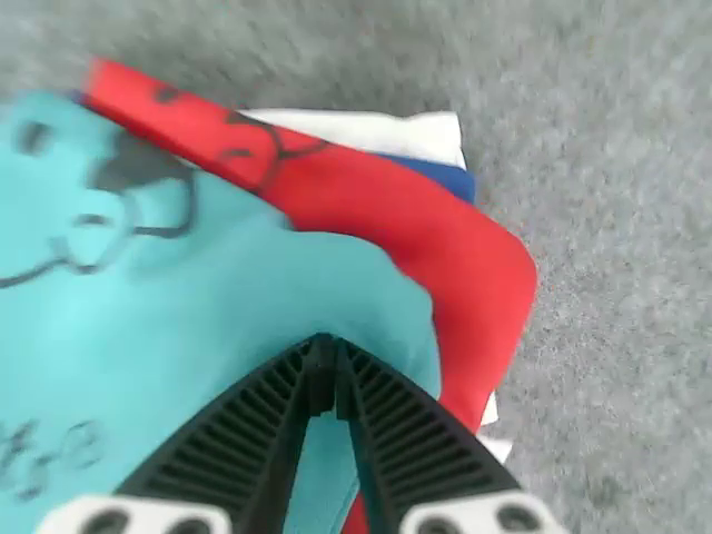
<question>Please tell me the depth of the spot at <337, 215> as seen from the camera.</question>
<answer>15.4 cm</answer>
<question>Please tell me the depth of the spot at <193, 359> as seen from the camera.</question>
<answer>13.4 cm</answer>
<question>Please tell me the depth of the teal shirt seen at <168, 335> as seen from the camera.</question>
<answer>13.4 cm</answer>
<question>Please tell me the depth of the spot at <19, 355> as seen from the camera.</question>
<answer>13.2 cm</answer>
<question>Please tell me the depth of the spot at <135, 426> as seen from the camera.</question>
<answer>13.1 cm</answer>
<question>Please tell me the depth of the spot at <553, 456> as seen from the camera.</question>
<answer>20.4 cm</answer>
